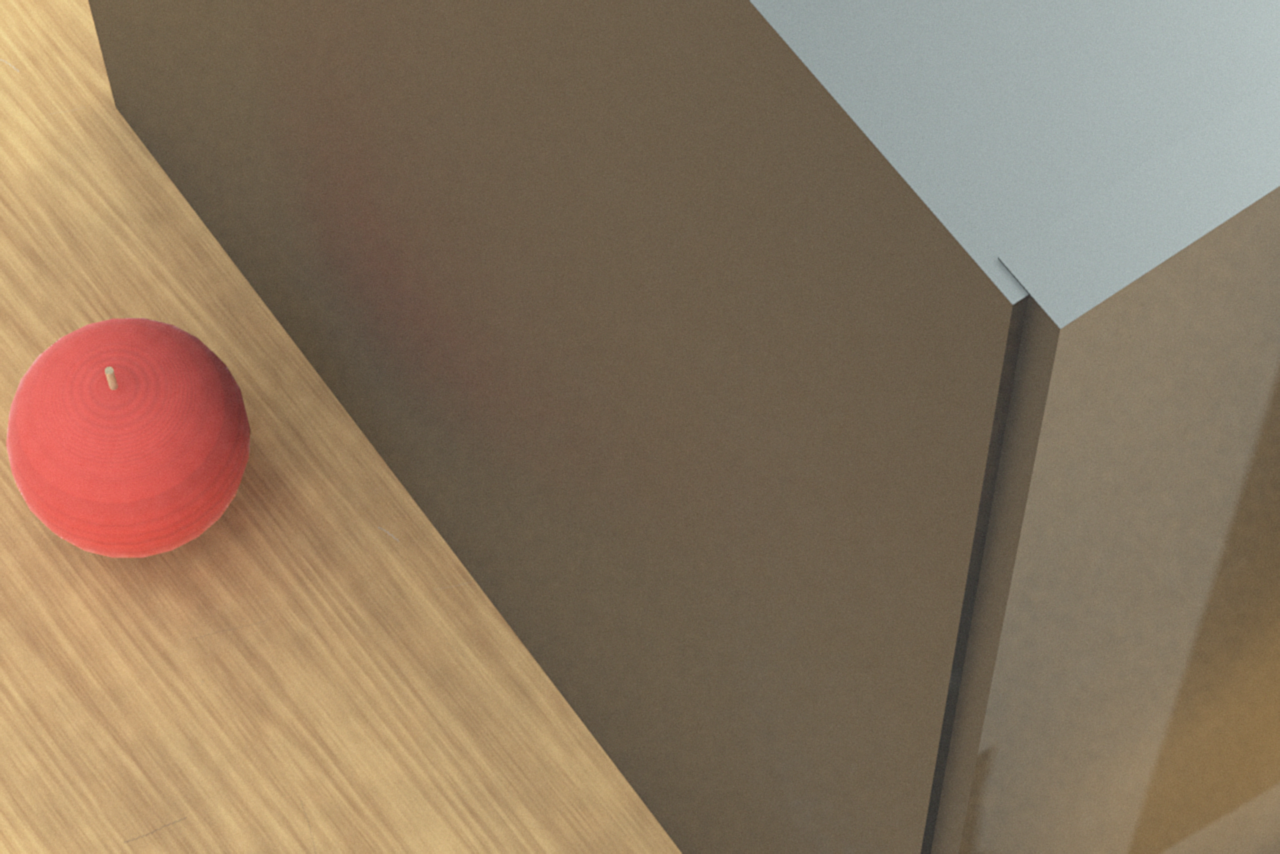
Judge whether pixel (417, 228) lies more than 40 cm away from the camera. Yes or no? Yes
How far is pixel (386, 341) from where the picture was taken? 106.1 cm
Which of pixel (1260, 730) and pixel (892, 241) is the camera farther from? Pixel (1260, 730)
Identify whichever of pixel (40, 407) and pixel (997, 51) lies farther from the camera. Pixel (40, 407)
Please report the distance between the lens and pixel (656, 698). 101.6 cm
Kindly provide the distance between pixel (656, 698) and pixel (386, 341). 13.4 cm
